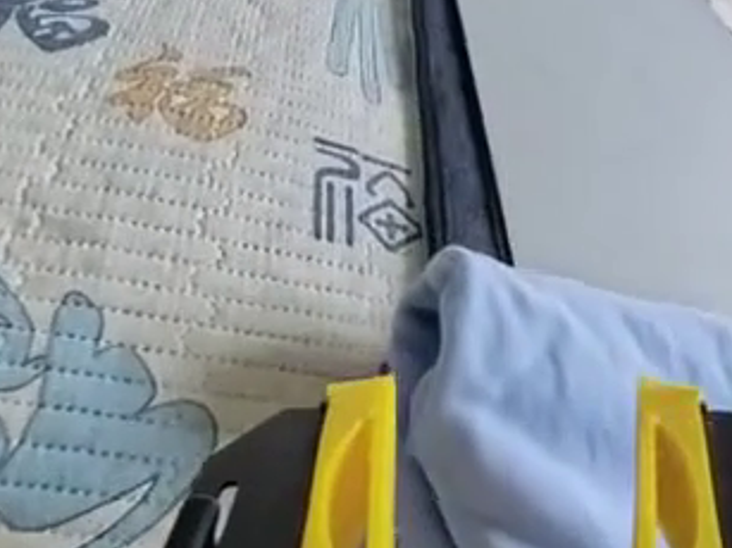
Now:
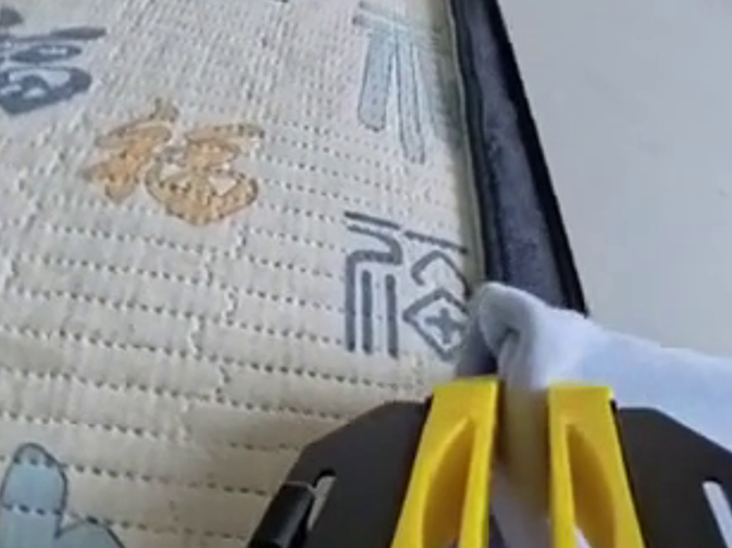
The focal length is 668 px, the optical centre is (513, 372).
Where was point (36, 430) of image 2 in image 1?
[79, 282]
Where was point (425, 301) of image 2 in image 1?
[376, 208]
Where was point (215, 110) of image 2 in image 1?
[211, 55]
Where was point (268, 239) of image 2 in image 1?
[255, 154]
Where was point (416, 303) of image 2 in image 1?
[368, 209]
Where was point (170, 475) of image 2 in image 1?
[181, 316]
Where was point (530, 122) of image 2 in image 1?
[470, 75]
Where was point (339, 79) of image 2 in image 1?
[311, 33]
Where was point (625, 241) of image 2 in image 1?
[542, 172]
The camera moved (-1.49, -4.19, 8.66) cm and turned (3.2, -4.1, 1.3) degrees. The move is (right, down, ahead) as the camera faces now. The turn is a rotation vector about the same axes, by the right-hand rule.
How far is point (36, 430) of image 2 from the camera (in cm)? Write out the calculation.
Same point in image 1: (79, 282)
Lens distortion: too large to triangulate
Depth by eye ≈ 19.8 cm
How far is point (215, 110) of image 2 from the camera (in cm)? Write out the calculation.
Same point in image 1: (211, 55)
Lens distortion: too large to triangulate
Depth by eye ≈ 32.1 cm
